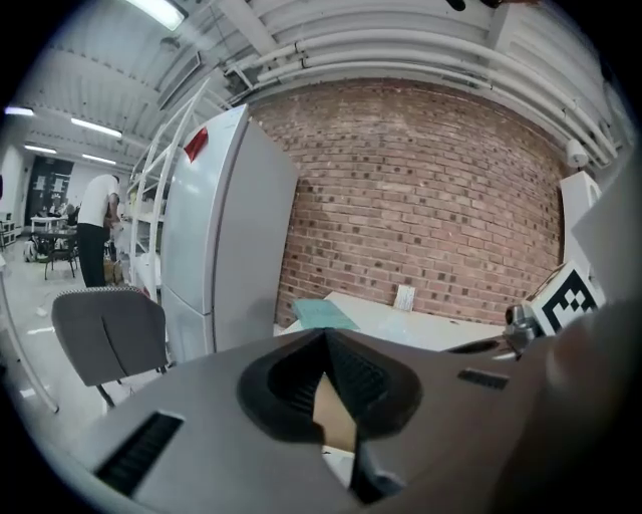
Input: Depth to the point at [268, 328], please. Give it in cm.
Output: It's roughly 93.8 centimetres from the lens.
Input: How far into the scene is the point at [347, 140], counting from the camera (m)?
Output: I'd estimate 0.876 metres.
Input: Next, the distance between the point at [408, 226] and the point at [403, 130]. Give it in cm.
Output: approx 67.3 centimetres
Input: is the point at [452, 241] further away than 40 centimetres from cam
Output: yes
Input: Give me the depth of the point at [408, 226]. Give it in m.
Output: It's roughly 0.784 metres from the lens.
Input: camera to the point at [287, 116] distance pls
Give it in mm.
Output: 1020 millimetres.
